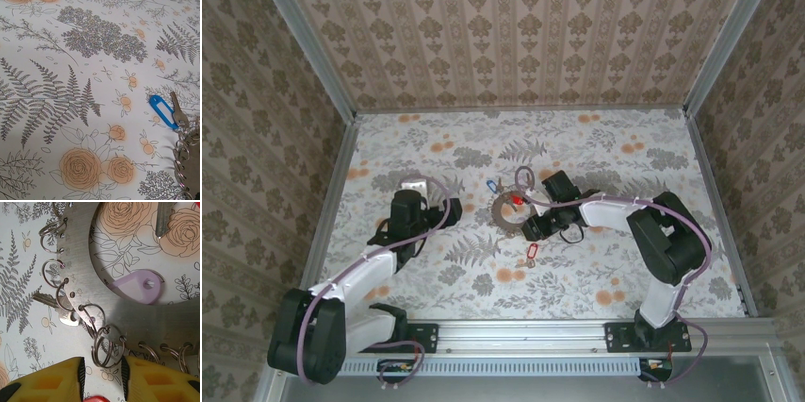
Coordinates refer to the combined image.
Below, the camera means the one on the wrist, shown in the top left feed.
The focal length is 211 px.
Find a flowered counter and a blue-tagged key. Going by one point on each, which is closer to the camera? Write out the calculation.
Flowered counter: pixel (19, 62), depth ~ 22.5 cm
Blue-tagged key: pixel (162, 109), depth ~ 25.7 cm
Comparison: 22.5 < 25.7
Closer to the camera: flowered counter
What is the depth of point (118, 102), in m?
0.24
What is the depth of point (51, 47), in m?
0.25
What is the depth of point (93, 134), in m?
0.21
